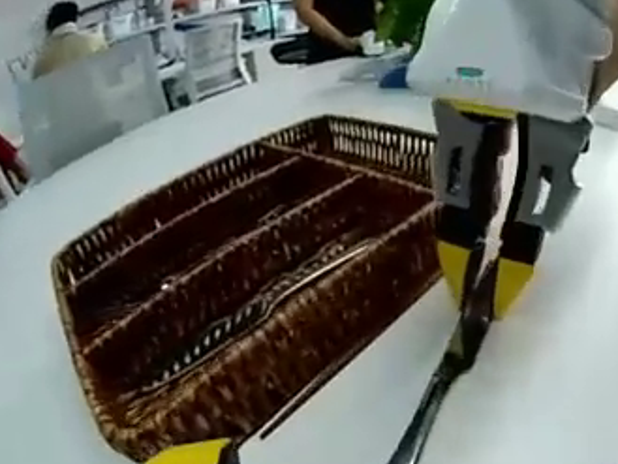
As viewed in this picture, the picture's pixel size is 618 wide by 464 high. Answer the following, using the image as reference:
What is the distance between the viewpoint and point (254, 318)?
26.3 centimetres

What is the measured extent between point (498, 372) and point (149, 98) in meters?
1.142

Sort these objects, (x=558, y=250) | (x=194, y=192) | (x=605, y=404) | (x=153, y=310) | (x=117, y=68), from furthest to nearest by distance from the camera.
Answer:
(x=117, y=68) > (x=194, y=192) > (x=558, y=250) > (x=153, y=310) > (x=605, y=404)

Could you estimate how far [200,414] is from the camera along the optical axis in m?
0.169

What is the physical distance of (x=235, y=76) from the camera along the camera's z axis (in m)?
2.663

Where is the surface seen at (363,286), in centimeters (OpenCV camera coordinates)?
(3.1, 3.1, 22.4)

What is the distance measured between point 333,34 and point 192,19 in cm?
340.0

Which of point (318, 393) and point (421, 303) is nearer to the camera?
point (318, 393)

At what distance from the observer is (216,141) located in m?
0.661

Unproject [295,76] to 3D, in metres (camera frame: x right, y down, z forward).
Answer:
(-0.061, -0.452, 1.109)

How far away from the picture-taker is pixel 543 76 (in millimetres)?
113

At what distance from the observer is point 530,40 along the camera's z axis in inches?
4.33

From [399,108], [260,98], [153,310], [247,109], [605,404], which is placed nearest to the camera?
[605,404]

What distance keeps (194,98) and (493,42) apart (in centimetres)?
272.9

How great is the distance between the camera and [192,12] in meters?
3.869

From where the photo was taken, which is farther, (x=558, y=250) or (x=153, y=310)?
(x=558, y=250)

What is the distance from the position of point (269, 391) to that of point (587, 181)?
0.376 meters

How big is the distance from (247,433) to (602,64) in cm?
26.1

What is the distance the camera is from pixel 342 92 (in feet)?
2.676

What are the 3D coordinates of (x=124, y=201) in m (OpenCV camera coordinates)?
(-0.271, -0.045, 0.531)

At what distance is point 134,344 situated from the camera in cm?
22.8

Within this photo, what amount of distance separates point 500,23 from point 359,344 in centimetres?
18.8

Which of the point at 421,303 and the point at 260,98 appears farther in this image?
the point at 260,98
